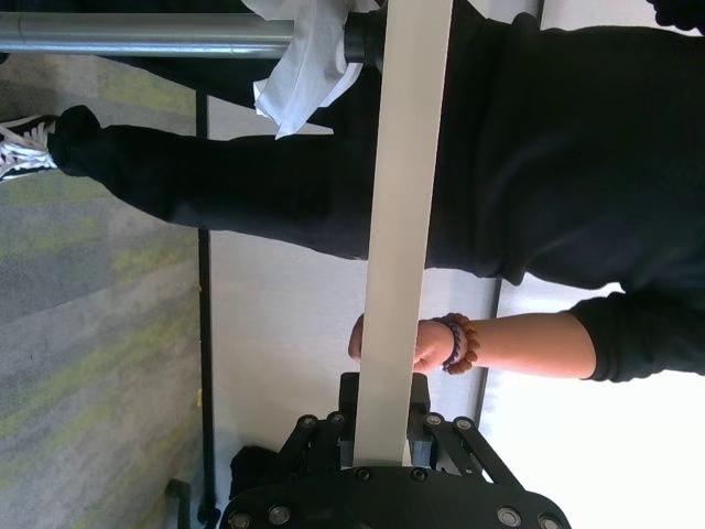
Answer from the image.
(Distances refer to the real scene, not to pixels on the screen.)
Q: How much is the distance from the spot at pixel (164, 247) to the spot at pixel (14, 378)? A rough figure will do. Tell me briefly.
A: About 0.5 meters.
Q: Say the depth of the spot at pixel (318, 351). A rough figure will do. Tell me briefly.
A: Estimated at 1.5 meters.
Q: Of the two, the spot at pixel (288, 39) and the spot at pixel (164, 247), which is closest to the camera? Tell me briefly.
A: The spot at pixel (288, 39), it seems.
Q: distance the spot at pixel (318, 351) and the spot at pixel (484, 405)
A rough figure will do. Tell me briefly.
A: Roughly 0.6 meters.
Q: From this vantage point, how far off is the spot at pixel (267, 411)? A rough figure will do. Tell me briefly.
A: 1.6 meters.
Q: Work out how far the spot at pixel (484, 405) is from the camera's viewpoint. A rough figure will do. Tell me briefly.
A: Maybe 1.4 meters.
